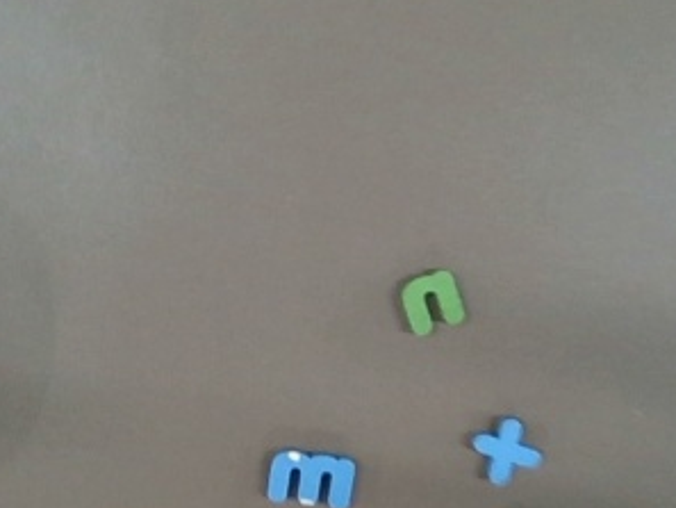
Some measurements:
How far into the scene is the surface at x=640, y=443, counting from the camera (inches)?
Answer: 15.4 in
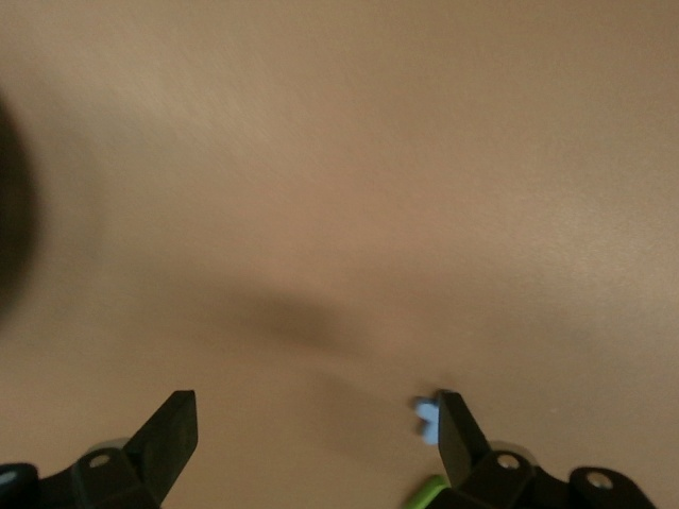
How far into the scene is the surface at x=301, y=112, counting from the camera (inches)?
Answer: 8.2 in
